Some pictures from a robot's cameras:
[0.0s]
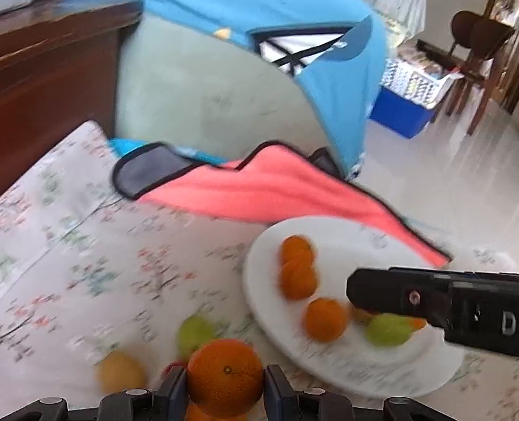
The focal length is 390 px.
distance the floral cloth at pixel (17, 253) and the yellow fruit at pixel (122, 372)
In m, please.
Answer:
About 0.151m apart.
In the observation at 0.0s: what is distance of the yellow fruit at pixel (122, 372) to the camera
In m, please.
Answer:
Depth: 0.206m.
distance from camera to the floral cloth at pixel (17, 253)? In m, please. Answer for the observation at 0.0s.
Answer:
I'd say 0.278m.
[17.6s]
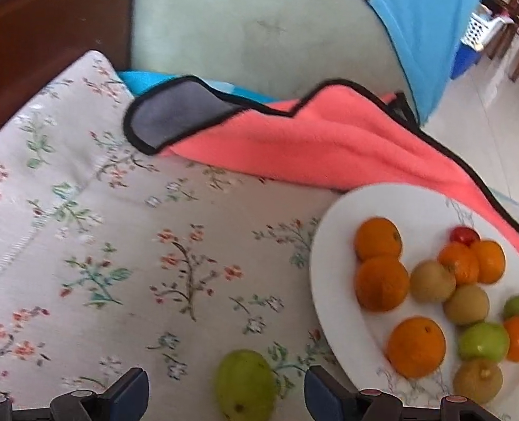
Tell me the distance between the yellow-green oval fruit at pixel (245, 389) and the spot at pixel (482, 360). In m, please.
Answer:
About 0.136m.
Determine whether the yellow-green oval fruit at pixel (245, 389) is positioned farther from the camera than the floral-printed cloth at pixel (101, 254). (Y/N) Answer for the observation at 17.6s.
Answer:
N
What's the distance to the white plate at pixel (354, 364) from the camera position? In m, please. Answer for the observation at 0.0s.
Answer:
It's 0.263m away.
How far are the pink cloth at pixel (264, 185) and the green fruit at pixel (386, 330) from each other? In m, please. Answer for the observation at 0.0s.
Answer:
That's roughly 0.186m.
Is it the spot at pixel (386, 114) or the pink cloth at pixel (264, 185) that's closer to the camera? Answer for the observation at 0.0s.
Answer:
The pink cloth at pixel (264, 185) is in front.
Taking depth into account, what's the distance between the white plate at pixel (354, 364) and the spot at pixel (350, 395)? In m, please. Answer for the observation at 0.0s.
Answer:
Estimated: 0.023m.
